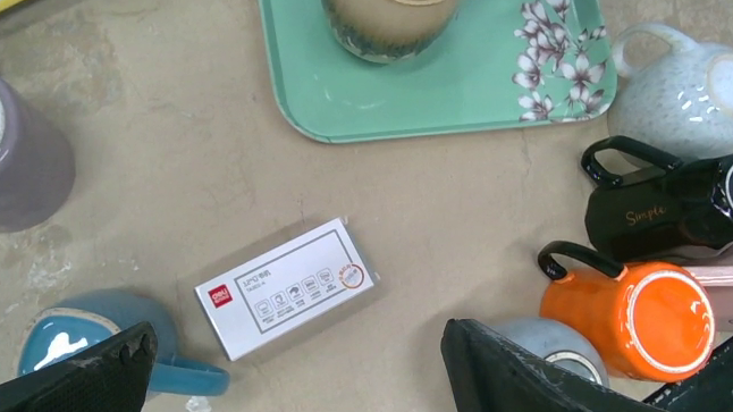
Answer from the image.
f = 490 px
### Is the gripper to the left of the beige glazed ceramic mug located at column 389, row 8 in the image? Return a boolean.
True

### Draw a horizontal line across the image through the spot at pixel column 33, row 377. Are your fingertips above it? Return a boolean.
True

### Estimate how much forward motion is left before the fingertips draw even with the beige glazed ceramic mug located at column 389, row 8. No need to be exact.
25 cm

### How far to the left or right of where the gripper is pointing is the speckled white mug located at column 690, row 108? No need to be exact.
28 cm to the right

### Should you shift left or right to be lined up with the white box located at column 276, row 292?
Left

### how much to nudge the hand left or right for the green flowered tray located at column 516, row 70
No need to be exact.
17 cm to the right

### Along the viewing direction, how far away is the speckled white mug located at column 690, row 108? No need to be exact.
37 cm

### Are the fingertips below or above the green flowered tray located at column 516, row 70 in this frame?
Below

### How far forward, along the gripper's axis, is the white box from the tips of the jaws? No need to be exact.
12 cm

